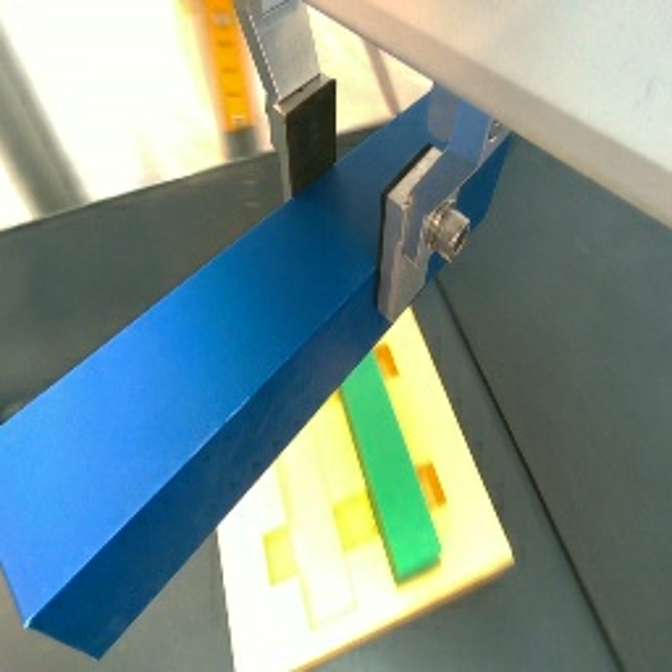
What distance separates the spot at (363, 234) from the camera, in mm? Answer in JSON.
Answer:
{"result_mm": 146}
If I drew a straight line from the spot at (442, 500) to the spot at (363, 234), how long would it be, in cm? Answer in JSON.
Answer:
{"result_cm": 26.1}
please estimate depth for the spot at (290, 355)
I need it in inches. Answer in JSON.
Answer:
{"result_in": 4.7}
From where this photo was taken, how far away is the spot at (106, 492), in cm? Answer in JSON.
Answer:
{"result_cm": 9.7}
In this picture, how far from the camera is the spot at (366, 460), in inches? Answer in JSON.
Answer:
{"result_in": 13.5}
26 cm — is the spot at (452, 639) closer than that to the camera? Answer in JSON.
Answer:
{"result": false}
